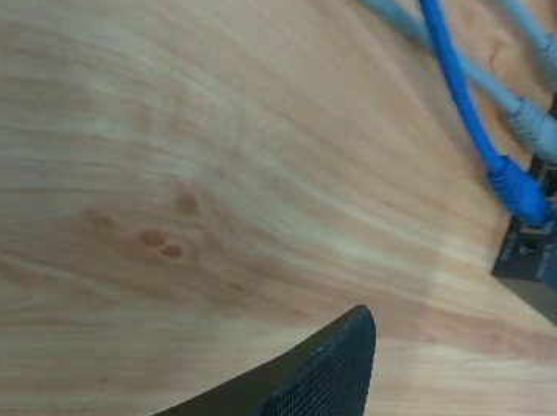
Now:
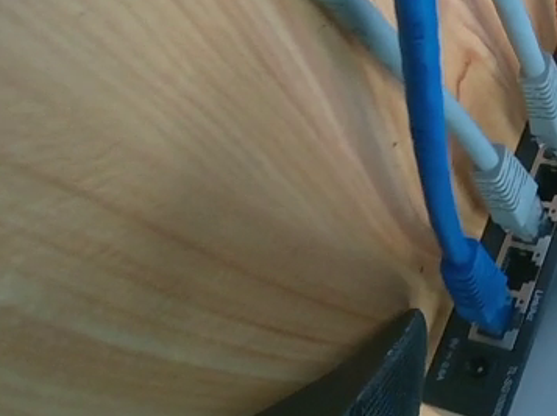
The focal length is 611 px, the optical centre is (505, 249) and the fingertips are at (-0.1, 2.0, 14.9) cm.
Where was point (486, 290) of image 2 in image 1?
[519, 190]
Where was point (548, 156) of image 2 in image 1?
out of view
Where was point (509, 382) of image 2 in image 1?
[547, 254]
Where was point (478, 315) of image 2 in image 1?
[518, 208]
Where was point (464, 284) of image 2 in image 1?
[500, 184]
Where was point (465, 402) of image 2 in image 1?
[520, 271]
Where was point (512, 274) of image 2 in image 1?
[550, 188]
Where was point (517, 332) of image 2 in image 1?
[553, 223]
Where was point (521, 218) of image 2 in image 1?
[545, 145]
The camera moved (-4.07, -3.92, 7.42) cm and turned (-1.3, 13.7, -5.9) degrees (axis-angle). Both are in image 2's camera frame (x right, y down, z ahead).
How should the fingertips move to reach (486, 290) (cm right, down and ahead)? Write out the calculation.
In image 1: (519, 190)
Lens distortion: small
With the camera's turn undone = (519, 190) rotated by (1.3, -13.7, 5.9) degrees = (378, 169)
Parallax in y = 169 - 290 = -121 px
Pixels from centre = 169 - 249 = -80 px
Depth = (focal length * move down - pixels from centre * move ahead) / parallax = (611 * (-3.92) - (-80) * 7.42) / (-121) = (-2395.12 - (-593.6)) / (-121) = -1801.52 / (-121) = 14.9 cm
Right of the camera = (x - centre x) * depth / focal length = (486 - 505) * 14.9 / 611 = -0.5 cm
Down from the camera = (y - centre y) * depth / focal length = (290 - 249) * 14.9 / 611 = 1.0 cm
From the fingertips = (right, down, depth) - fingertips = (-0.5, 1.0, 14.9) - (-0.1, 2.0, 14.9) = (-0.4, -1.0, 0.0) cm
Would closing now pinch that exact spot? maybe
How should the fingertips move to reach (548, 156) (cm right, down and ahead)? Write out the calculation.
In image 1: out of view, so can't triangulate
Estimated depth ≈ 18.5 cm
Right of the camera = (x - centre x) * depth / focal length = (548 - 505) * 18.5 / 611 = 1.3 cm
Down from the camera = (y - centre y) * depth / focal length = (156 - 249) * 18.5 / 611 = -2.8 cm
From the fingertips = (right, down, depth) - fingertips = (1.3, -2.8, 18.5) - (-0.1, 2.0, 14.9) = (1.4, -4.8, 3.6) cm
Would closing now pinch that exact spot? no
